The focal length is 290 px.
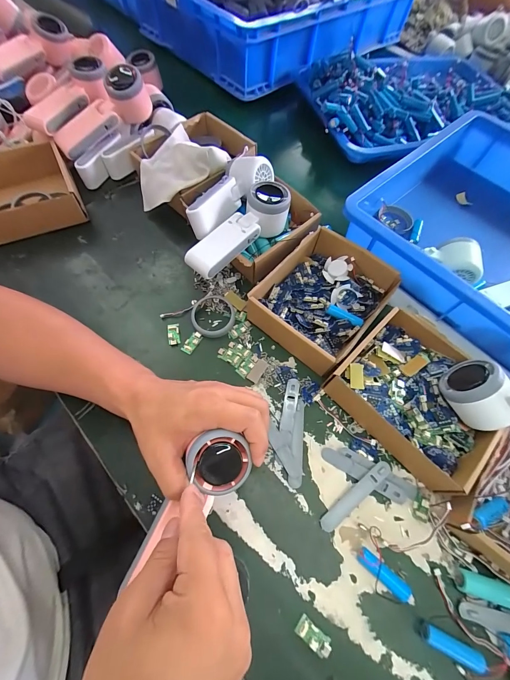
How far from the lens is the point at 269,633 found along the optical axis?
0.832 ft

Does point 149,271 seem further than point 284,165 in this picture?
No

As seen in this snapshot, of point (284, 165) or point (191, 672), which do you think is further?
point (284, 165)

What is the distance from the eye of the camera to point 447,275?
362 mm

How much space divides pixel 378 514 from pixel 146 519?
23.8 centimetres

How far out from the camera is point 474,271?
0.393 m

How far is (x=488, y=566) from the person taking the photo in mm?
276

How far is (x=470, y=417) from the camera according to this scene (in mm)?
300

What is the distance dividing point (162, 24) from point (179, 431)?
0.846m

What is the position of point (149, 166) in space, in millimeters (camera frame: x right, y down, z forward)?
(-165, -270, 446)

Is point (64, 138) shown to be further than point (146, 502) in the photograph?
Yes

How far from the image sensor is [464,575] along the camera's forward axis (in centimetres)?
27.3

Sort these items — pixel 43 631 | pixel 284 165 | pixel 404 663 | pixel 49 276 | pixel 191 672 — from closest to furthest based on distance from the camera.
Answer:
pixel 191 672 → pixel 404 663 → pixel 43 631 → pixel 49 276 → pixel 284 165

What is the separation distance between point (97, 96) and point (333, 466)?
2.128 ft

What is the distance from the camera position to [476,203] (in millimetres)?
597

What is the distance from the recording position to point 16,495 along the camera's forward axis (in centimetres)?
37.9

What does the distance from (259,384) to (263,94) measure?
2.109ft

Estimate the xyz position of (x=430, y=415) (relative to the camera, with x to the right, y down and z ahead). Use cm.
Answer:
(19.8, 8.6, 32.3)

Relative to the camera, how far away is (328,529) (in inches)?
11.47

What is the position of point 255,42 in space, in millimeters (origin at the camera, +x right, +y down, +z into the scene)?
(1, -546, 527)

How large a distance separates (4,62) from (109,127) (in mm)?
254

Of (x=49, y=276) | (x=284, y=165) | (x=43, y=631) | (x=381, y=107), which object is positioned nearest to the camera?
(x=43, y=631)

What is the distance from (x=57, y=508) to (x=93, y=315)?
26.3cm
